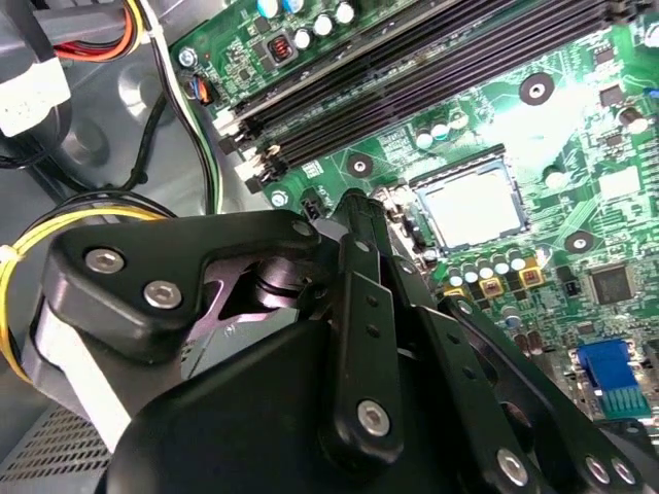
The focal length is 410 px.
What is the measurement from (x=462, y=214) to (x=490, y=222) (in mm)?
13

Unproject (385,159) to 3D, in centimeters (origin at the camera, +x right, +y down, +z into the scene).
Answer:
(2.5, -3.8, 18.0)

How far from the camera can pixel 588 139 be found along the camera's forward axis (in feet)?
0.523

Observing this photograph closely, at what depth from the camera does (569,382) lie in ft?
0.705

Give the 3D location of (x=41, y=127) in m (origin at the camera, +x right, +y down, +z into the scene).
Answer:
(-0.153, -0.062, 0.214)

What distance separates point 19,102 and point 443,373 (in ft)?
0.418

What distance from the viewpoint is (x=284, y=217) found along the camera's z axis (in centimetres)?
11.5

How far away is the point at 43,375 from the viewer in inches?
3.19

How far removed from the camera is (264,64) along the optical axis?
165mm

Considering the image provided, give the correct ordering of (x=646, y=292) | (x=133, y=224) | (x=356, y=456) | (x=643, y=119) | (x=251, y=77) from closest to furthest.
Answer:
(x=356, y=456), (x=133, y=224), (x=643, y=119), (x=251, y=77), (x=646, y=292)

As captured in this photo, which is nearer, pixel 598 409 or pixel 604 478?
pixel 604 478

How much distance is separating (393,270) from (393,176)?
72 millimetres

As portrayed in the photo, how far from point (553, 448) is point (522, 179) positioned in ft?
0.388

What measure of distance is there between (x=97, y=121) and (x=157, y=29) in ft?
0.259

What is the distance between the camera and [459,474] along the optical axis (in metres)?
0.068

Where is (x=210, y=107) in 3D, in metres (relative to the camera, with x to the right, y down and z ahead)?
(-0.052, -0.061, 0.180)

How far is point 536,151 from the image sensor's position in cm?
16.6

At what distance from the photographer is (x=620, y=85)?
14.7 cm

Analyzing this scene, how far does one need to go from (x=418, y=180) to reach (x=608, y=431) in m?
0.133

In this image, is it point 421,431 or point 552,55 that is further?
point 552,55

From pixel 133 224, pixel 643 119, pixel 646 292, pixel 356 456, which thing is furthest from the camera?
pixel 646 292

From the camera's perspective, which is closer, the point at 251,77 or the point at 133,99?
the point at 251,77

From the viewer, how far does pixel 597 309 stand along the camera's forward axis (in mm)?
204
